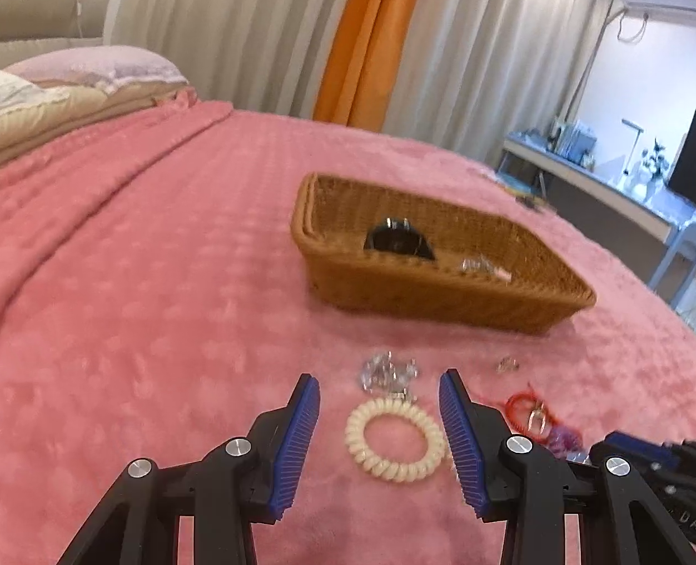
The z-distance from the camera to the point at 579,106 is 1.869 metres.
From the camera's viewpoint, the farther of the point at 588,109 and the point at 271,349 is the point at 588,109.
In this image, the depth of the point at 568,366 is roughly 0.265 metres.
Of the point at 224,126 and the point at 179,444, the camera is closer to the point at 179,444.
